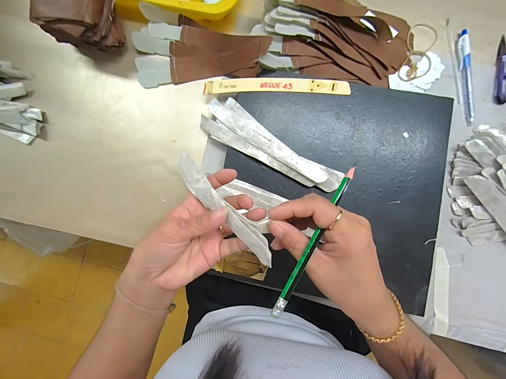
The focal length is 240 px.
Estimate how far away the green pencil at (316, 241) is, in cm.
19.9
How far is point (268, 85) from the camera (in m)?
0.337
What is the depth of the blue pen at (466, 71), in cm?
34.6
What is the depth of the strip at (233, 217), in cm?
24.5
